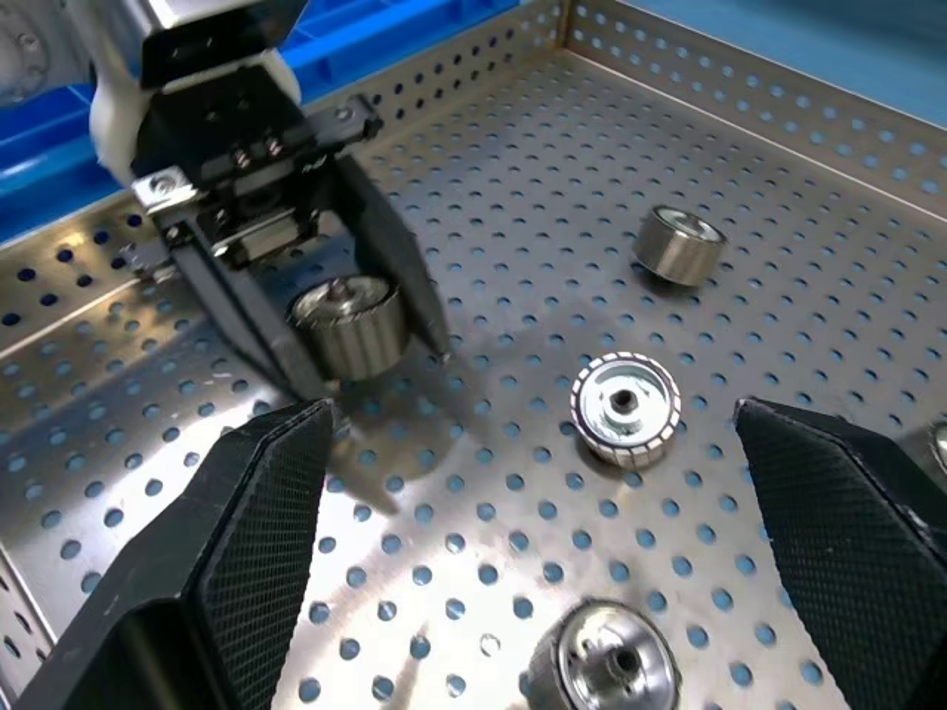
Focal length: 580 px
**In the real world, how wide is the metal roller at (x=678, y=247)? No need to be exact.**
4 cm

